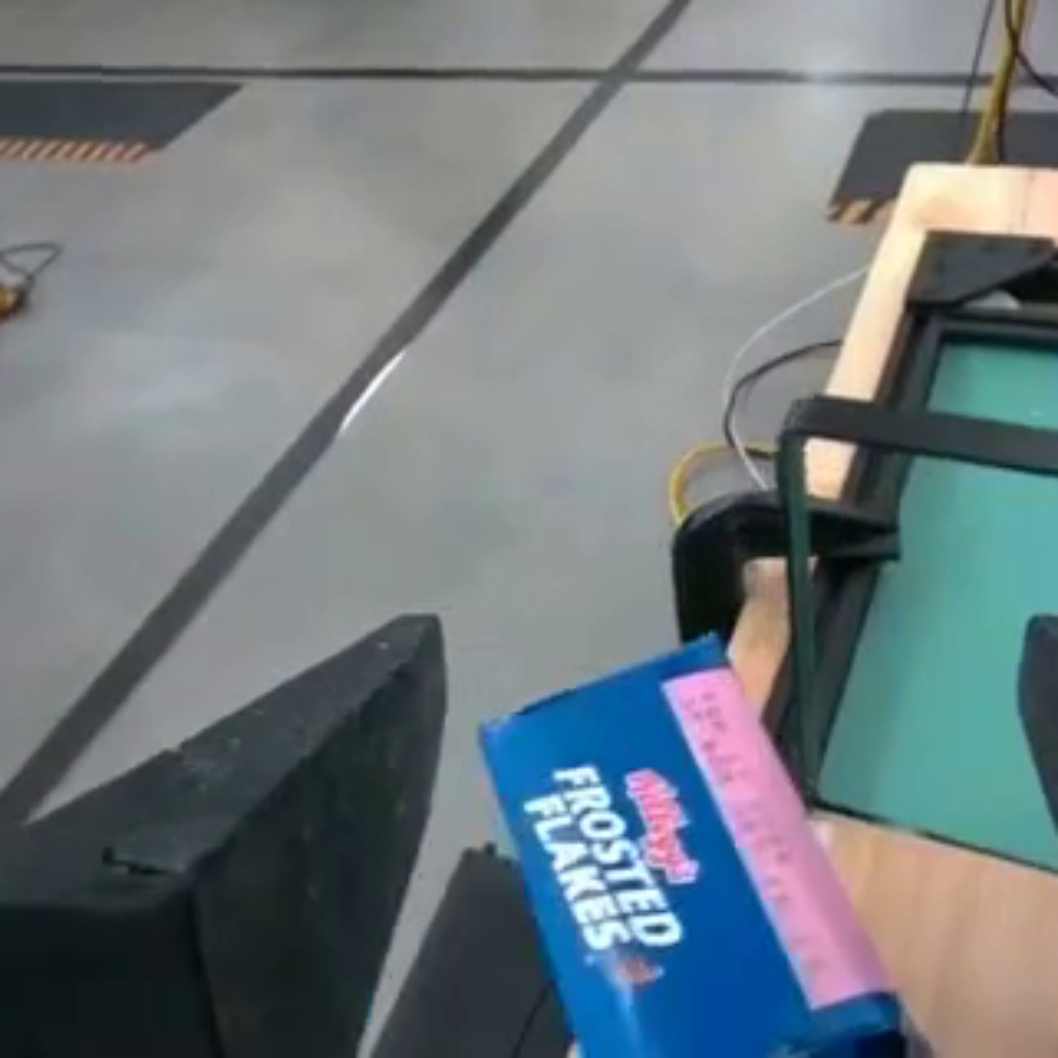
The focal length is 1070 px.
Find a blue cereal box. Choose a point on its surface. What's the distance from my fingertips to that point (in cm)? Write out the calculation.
Where the fingertips would meet: pixel (737, 661), depth ≈ 11.0 cm
Blue cereal box: pixel (713, 964), depth ≈ 13.4 cm
Forward = object depth - fingertip depth = 13.4 - 11.0 = 2.4 cm
Right of the fingertips ≈ -0.1 cm
Down from the fingertips ≈ 4.2 cm
Total distance = sqrt(forward^2 + right^2 + down^2) = sqrt(2.4^2 + (-0.1)^2 + 4.2^2) = 4.8 cm
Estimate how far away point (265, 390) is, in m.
2.036
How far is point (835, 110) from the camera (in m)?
2.573
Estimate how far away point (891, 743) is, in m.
0.341
